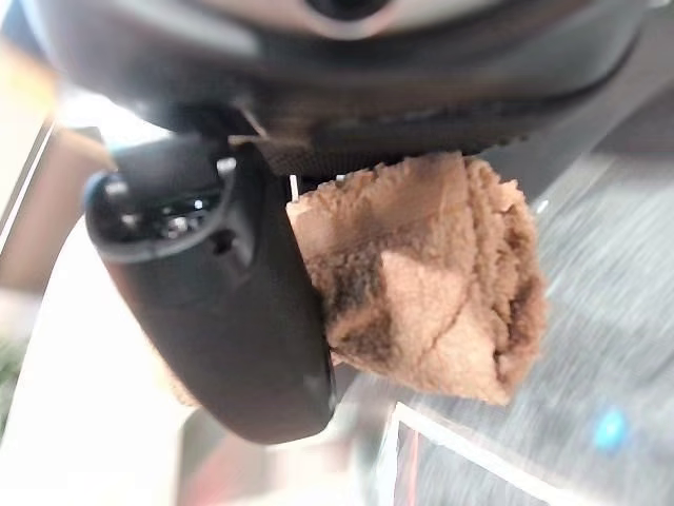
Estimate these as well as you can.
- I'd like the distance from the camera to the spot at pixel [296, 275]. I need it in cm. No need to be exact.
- 7 centimetres.
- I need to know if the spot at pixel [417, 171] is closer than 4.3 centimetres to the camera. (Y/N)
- N.
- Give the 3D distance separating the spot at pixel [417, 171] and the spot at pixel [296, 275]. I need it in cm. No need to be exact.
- 4 centimetres.
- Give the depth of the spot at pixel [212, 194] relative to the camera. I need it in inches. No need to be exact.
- 2 inches.
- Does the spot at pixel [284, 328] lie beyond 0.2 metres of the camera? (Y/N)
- N.
